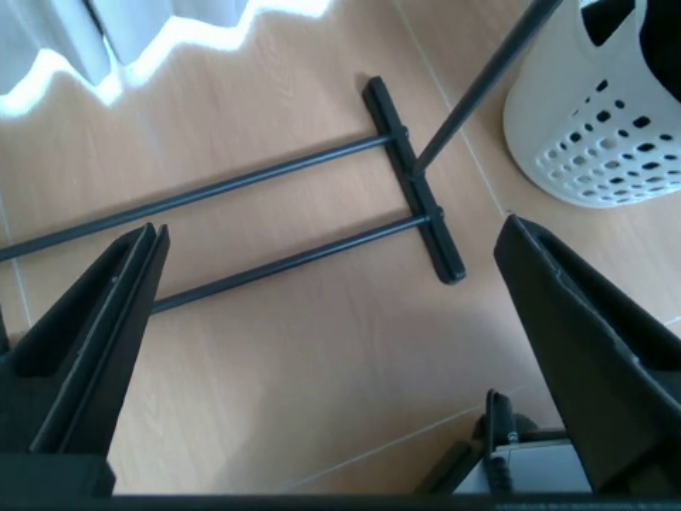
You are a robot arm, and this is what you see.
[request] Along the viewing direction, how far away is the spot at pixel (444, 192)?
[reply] Approx. 0.880 m.
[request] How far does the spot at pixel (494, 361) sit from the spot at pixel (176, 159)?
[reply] Approx. 0.658 m.
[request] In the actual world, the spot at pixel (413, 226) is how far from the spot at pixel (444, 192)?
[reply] Approx. 0.101 m.
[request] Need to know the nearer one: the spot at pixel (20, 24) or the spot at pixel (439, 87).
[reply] The spot at pixel (20, 24).
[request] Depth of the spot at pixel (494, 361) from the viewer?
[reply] Approx. 0.817 m.
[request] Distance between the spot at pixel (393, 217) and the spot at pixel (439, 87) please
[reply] Approx. 0.293 m.
